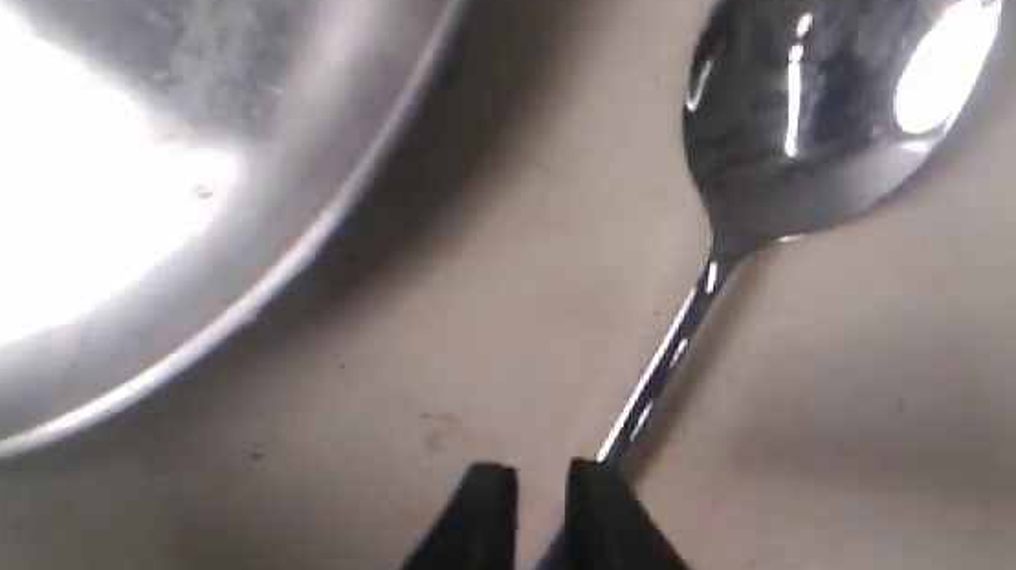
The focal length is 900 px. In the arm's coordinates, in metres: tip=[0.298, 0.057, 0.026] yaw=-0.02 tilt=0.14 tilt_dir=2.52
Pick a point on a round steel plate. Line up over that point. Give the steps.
Round steel plate: at (149, 125)
Where the gripper would land: (564, 423)
Error right in the image ~ -0.069 m
Error up in the image ~ 0.047 m
Image right, in the arm's axes = (cos(yaw), sin(yaw)) = (cos(-0.02), sin(-0.02)) = (1.000, -0.020)
Image up, in the arm's axes = (-sin(yaw), cos(yaw)) = (0.020, 1.000)
Move = error right * image right + error up * image up = -0.069 * (1.000, -0.020) + 0.047 * (0.020, 1.000) = (-0.068, 0.048) m
Target = tip + move = (0.298, 0.057) + (-0.068, 0.048) = (0.230, 0.105) m
Distance to move = sqrt((-0.068)**2 + 0.048**2) = 0.083 m
Lined up already (within 0.02 m)? 0.083 >= 0.02, so no
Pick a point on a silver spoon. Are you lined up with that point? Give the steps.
Silver spoon: at (862, 50)
Where the gripper would land: (564, 423)
Error right in the image ~ 0.041 m
Error up in the image ~ 0.062 m
Image right, in the arm's axes = (cos(yaw), sin(yaw)) = (cos(-0.02), sin(-0.02)) = (1.000, -0.020)
Image up, in the arm's axes = (-sin(yaw), cos(yaw)) = (0.020, 1.000)
Move = error right * image right + error up * image up = 0.041 * (1.000, -0.020) + 0.062 * (0.020, 1.000) = (0.042, 0.061) m
Target = tip + move = (0.298, 0.057) + (0.042, 0.061) = (0.340, 0.118) m
Distance to move = sqrt(0.042**2 + 0.061**2) = 0.074 m
Lined up (within 0.02 m)? 0.074 >= 0.02, so no
